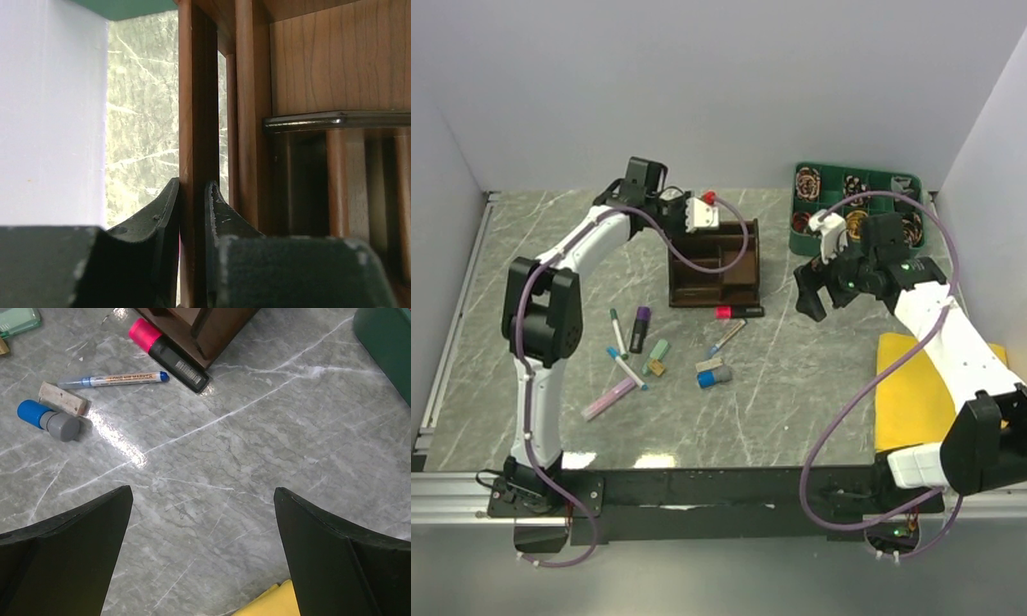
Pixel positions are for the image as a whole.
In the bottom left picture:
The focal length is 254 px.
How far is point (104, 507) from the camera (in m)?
0.114
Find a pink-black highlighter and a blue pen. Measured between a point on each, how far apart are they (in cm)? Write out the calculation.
Pink-black highlighter: at (164, 350), depth ≈ 28.6 cm
Blue pen: at (113, 379), depth ≈ 30.0 cm
Difference across the image ≈ 7.0 cm
Depth difference = 30.0 - 28.6 = 1.4 cm
Total distance = √(difference across the image² + depth difference²) = √(7.0² + 1.4²) = 7.1 cm
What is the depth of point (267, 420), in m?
0.299
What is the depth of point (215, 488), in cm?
31.0
